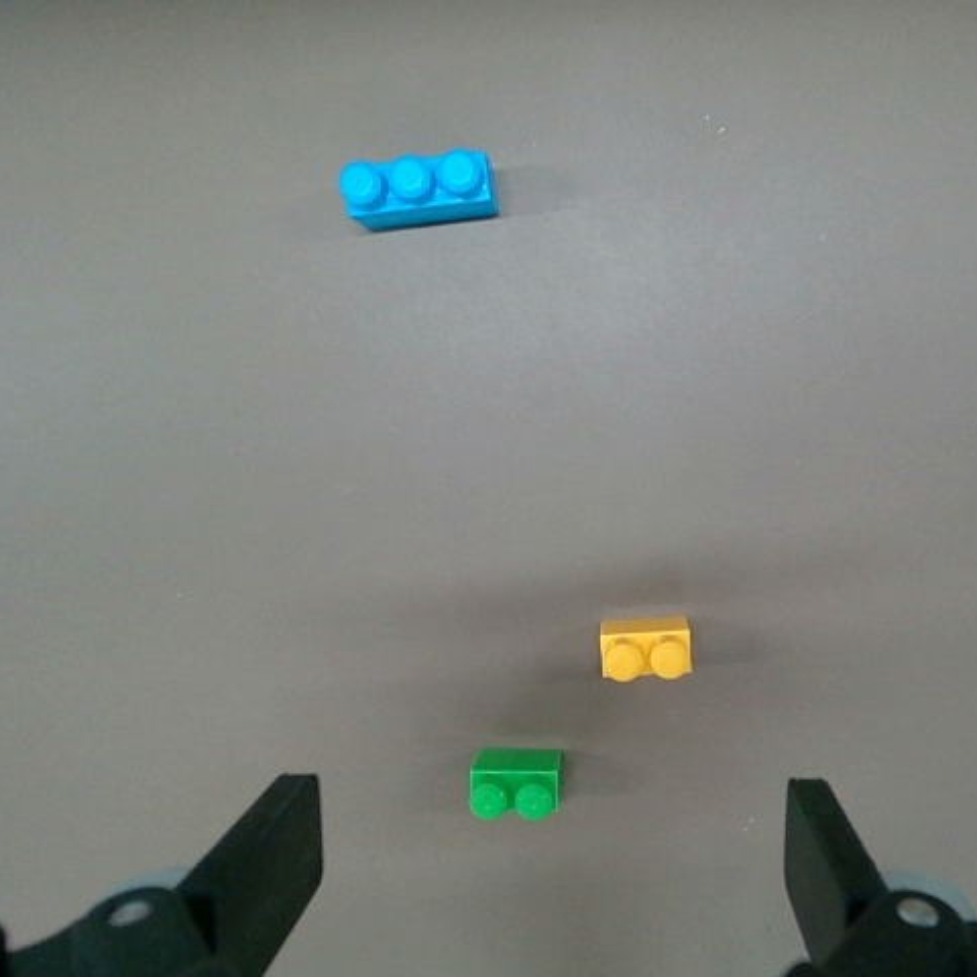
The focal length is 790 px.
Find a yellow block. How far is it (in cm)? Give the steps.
Pixel: (648, 646)
Edge pixels: (601, 651), (690, 647)
Apparent size = √((690 − 601)² + (651 − 647)²) = 89 px
Real size ≈ 6.2 cm
Depth = focal length × real size ÷ apparent size = 790 × 6.2 ÷ 89 = 55.0 cm
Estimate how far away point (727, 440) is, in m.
0.56
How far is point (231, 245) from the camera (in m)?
0.55
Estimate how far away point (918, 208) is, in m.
0.54
